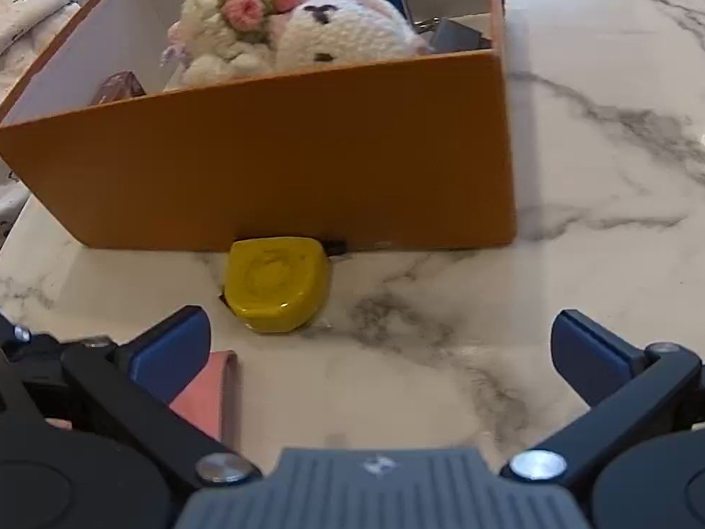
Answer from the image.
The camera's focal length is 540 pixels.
<question>Compare the tape measure at (278,287) with the object at (292,29): which one is closer to the camera?</question>
<answer>object at (292,29)</answer>
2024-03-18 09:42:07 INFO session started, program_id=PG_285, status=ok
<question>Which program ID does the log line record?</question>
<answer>The log line records the program ID PG_285.</answer>
<question>Where along the depth axis is the box at (278,162), counting from the camera? Answer in mm. Number only.</question>
<answer>235</answer>
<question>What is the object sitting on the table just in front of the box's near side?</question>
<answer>A tape measure</answer>
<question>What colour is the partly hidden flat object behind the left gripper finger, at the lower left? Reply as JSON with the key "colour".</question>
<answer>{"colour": "pink"}</answer>
<question>From this photo, how wide is the tape measure at (278,287)? Answer in mm. Number only.</question>
<answer>56</answer>
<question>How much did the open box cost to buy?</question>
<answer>I can't tell the price of the box from a photo.</answer>
